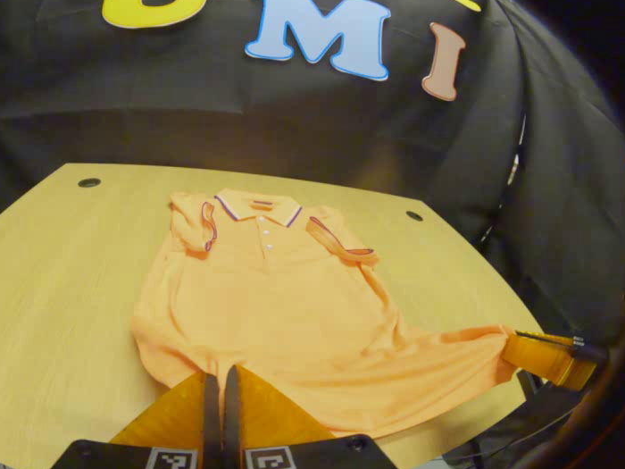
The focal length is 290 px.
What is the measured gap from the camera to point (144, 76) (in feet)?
1.776

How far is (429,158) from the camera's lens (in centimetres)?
89.0

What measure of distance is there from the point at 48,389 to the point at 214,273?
0.927 ft

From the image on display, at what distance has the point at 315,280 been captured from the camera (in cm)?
43.0

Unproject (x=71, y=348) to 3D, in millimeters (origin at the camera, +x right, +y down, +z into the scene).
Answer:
(-247, 145, 201)

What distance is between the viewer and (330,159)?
31.98 inches

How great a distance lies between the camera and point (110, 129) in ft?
1.910

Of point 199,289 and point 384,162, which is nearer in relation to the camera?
point 199,289

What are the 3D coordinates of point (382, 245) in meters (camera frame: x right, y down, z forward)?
(0.152, 0.024, 0.601)

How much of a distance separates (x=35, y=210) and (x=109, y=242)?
24.1 centimetres

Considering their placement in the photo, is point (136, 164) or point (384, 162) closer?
point (136, 164)

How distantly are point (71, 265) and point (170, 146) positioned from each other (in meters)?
0.491

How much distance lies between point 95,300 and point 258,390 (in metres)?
0.290

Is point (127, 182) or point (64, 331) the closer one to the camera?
point (64, 331)

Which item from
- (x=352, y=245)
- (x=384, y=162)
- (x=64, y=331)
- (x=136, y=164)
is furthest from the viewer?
(x=384, y=162)

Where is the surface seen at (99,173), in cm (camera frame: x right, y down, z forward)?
(-53.7, -19.2, 57.4)

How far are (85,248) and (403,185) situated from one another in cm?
91.0

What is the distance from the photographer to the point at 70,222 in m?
0.378

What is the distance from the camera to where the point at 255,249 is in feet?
1.514

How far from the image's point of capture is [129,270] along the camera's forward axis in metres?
0.337

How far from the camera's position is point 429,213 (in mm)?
886

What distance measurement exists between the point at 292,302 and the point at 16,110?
0.979 metres

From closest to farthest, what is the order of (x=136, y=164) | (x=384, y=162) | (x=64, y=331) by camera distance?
(x=64, y=331) < (x=136, y=164) < (x=384, y=162)
